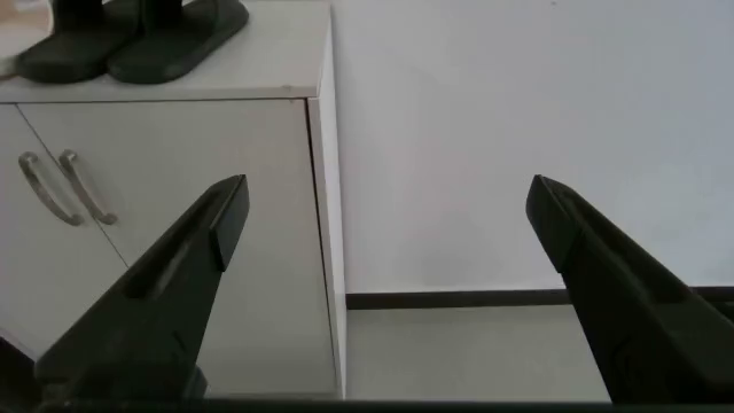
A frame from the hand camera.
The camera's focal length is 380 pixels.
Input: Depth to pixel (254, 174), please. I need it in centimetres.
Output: about 40.2cm
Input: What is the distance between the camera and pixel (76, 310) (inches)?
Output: about 23.3in
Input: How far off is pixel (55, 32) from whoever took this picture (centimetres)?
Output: about 39.8cm
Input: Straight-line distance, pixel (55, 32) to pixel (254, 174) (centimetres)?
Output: about 26.2cm
